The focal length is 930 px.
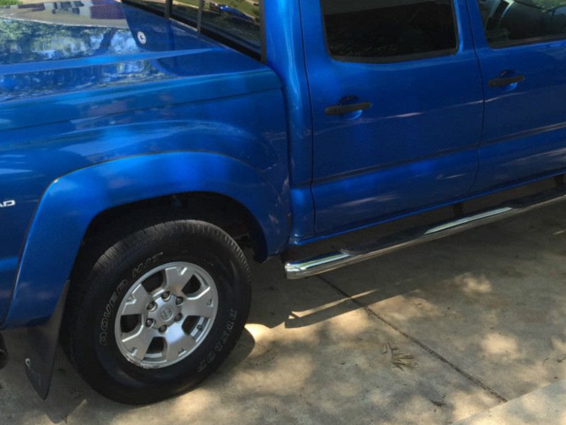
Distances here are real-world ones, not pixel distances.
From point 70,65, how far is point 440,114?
1.71 meters

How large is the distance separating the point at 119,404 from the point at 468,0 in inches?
96.2

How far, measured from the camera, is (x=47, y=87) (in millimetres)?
3521

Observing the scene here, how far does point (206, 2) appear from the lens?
14.5 ft

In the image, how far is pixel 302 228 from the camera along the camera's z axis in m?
4.19

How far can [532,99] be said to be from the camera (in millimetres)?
4684

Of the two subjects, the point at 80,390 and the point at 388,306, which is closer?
the point at 80,390

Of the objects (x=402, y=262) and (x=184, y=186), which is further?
(x=402, y=262)

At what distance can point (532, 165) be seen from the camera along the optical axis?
4.91m

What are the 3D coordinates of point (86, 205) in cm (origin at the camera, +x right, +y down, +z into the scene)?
(-72, -3, 344)

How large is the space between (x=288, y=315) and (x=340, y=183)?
86 centimetres

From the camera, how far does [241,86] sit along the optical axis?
381cm

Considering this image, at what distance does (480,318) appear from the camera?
473cm

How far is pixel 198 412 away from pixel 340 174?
1.19 m

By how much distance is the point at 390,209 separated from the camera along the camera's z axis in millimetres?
4473

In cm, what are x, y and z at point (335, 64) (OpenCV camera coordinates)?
(23, -64, 403)

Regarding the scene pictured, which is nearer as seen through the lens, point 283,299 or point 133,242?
point 133,242

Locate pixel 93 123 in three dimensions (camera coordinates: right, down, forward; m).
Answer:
(-0.71, -0.33, 3.48)

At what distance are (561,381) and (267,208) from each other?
4.45 feet

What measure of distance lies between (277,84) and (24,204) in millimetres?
1187

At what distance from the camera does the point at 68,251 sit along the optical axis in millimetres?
3466
